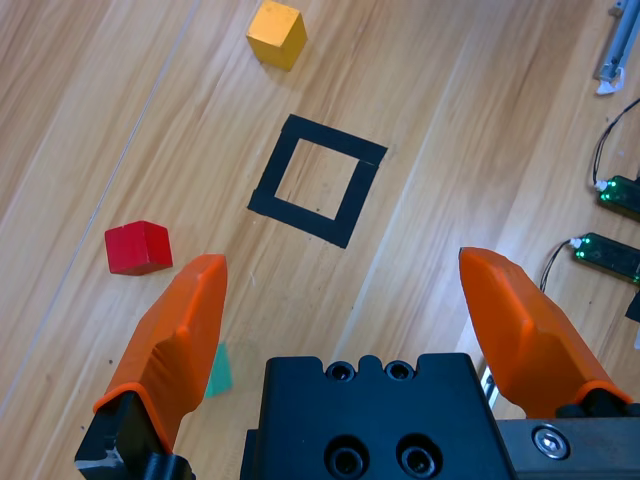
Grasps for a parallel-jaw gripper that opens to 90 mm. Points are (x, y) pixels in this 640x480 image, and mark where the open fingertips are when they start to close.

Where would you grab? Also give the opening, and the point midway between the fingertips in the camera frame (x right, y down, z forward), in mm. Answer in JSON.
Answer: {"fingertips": [[135, 217], [151, 287]], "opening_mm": 73, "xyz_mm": [-170, 9, 379]}

